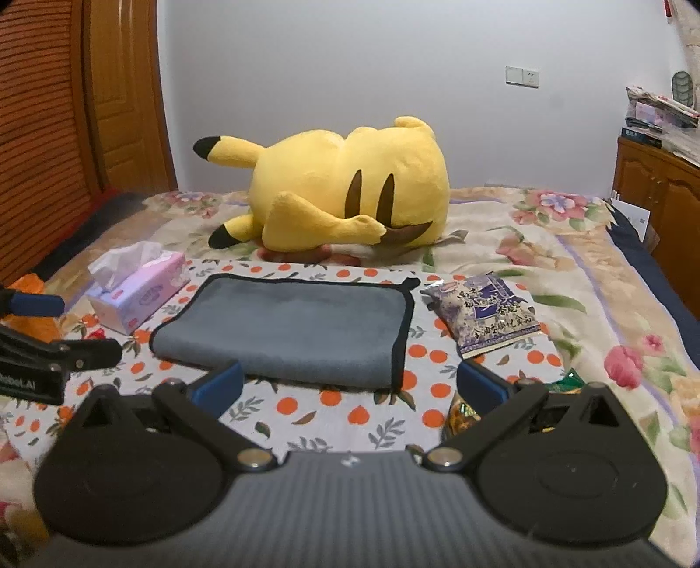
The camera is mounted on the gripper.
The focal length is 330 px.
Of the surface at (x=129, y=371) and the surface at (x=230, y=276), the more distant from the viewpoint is the surface at (x=230, y=276).
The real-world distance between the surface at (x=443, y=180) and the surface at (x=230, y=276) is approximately 38 centimeters.
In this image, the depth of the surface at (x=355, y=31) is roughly 119 centimeters.
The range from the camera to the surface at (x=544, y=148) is 130 centimeters.
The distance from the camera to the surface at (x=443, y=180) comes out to 52 centimeters.
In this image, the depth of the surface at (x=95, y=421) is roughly 6 centimeters.
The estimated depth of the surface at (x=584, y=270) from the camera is 49 centimeters.
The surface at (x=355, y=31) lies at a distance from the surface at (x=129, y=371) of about 160 centimeters.
